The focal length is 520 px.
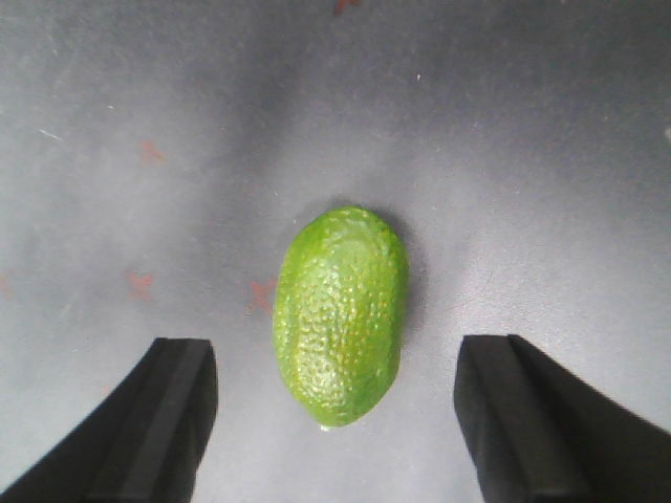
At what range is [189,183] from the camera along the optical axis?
0.231m

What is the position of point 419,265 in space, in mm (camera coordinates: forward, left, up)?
(225, -38, -14)

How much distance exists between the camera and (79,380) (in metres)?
0.235

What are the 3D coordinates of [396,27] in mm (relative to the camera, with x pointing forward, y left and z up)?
(226, -28, 90)

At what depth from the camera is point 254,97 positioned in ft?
0.753

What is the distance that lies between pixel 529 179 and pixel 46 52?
0.728 ft

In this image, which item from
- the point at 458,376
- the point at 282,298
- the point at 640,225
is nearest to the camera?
the point at 458,376

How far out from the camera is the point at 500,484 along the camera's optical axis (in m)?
0.087

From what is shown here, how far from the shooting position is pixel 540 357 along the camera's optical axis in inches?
4.16

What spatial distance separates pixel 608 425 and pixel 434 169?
0.508 ft

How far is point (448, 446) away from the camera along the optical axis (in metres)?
0.224

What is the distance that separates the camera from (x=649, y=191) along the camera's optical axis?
0.219 metres

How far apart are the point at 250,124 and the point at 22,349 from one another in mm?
145

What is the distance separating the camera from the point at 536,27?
0.729 ft

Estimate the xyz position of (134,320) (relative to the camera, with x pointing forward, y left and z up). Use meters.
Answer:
(0.233, 0.089, -0.039)

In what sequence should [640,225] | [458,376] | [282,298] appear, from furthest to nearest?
[640,225]
[282,298]
[458,376]

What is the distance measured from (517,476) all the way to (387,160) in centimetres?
16.1

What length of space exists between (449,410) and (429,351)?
2.6cm

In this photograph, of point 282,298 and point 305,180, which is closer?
point 282,298

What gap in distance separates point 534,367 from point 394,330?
0.084 m

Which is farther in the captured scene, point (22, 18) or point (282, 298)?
point (22, 18)

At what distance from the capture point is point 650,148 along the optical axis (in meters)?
0.219

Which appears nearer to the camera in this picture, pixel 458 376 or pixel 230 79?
pixel 458 376
